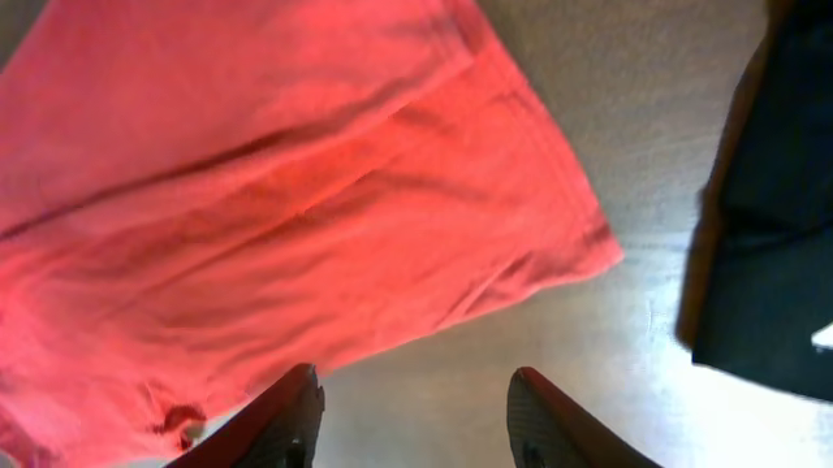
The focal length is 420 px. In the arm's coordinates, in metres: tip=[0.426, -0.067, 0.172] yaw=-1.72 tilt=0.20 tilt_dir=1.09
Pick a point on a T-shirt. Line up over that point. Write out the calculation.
T-shirt: at (296, 190)
Where the gripper would land: (470, 188)
Offset right in the picture ≈ -0.118 m
Offset up in the picture ≈ -0.009 m
Picture right, in the arm's axes = (cos(yaw), sin(yaw)) = (cos(-1.72), sin(-1.72)) = (-0.149, -0.989)
Picture up, in the arm's axes = (-sin(yaw), cos(yaw)) = (0.989, -0.149)
Move = offset right × picture right + offset up × picture up = -0.118 × (-0.149, -0.989) + (-0.009) × (0.989, -0.149) = (0.009, 0.118) m
New position = tip + move = (0.426, -0.067) + (0.009, 0.118) = (0.435, 0.051) m
Distance to move = √(0.009² + 0.118²) = 0.118 m
Lined up before the move (within 0.02 m)? 0.118 ≥ 0.02, so no
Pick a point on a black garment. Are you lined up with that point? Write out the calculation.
Black garment: at (768, 310)
Where the gripper would land: (470, 188)
Offset right in the picture ≈ 0.165 m
Offset up in the picture ≈ -0.053 m
Picture right, in the arm's axes = (cos(yaw), sin(yaw)) = (cos(-1.72), sin(-1.72)) = (-0.149, -0.989)
Picture up, in the arm's axes = (-sin(yaw), cos(yaw)) = (0.989, -0.149)
Move = offset right × picture right + offset up × picture up = 0.165 × (-0.149, -0.989) + (-0.053) × (0.989, -0.149) = (-0.077, -0.155) m
New position = tip + move = (0.426, -0.067) + (-0.077, -0.155) = (0.349, -0.222) m
Distance to move = √((-0.077)² + (-0.155)²) = 0.173 m
Lined up (within 0.02 m)? 0.173 ≥ 0.02, so no
